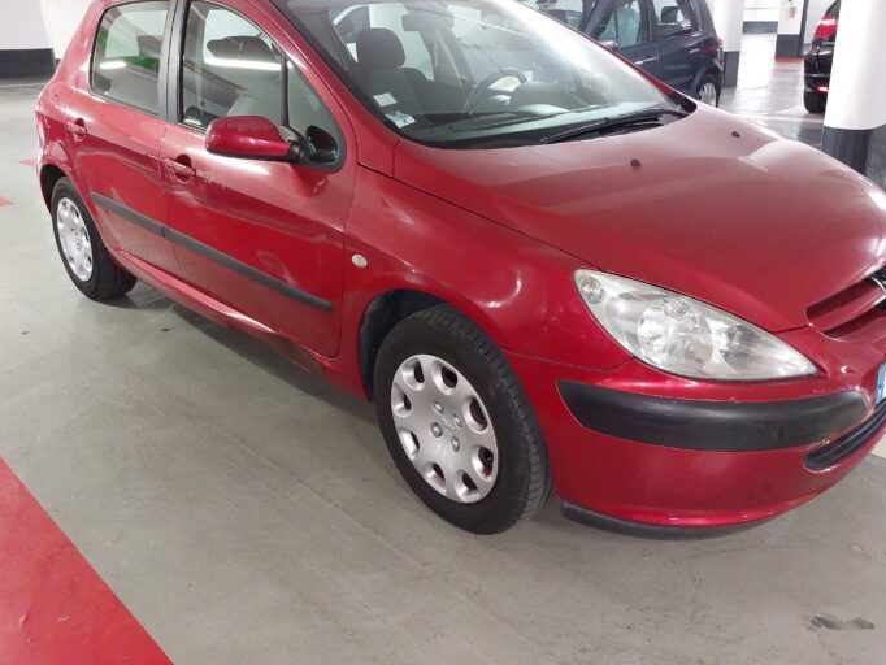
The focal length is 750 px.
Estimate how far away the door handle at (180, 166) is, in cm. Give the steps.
Edges: (165, 170), (196, 170)
True span ≈ 10.9 cm
Span in the image = 196 − 165 = 31 px
Depth = focal length × true span / span in the image = 750 × 10.9 / 31 = 263.7 cm
